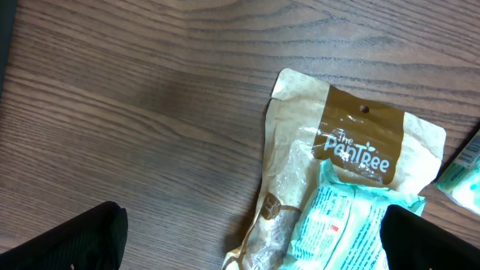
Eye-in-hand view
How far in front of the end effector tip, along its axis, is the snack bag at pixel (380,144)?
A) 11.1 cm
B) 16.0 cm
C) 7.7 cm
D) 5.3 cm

A

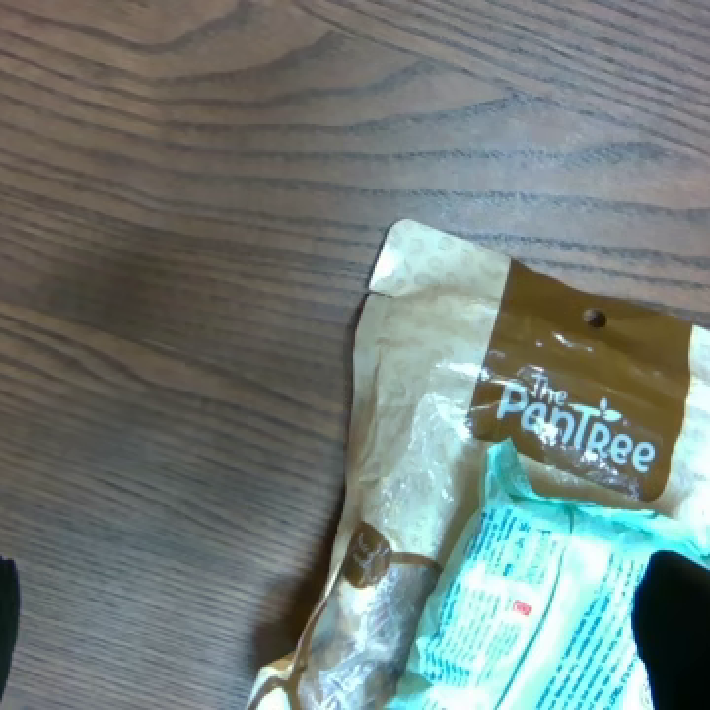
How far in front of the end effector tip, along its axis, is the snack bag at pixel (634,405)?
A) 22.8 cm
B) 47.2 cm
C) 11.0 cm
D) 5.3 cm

C

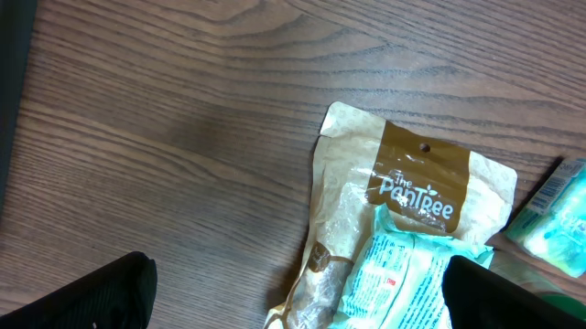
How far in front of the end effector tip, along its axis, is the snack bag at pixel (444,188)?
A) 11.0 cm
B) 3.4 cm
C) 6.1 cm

A

